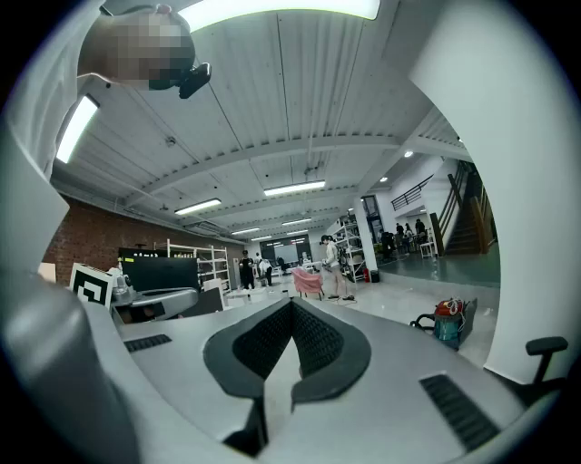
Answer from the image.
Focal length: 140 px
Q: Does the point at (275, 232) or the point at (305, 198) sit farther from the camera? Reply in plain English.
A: Between the point at (275, 232) and the point at (305, 198), the more distant from the lens is the point at (275, 232).
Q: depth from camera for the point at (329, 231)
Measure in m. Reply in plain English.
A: The range from the camera to the point at (329, 231) is 5.26m.
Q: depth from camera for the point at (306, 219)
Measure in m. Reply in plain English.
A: The estimated depth of the point at (306, 219) from the camera is 4.97m.
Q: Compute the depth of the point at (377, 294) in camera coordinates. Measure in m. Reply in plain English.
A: In this image, the depth of the point at (377, 294) is roughly 2.61m.
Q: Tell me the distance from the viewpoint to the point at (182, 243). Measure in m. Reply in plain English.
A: The point at (182, 243) lies at roughly 3.81m from the camera.
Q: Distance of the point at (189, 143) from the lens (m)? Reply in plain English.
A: In camera coordinates, the point at (189, 143) has a depth of 1.46m.
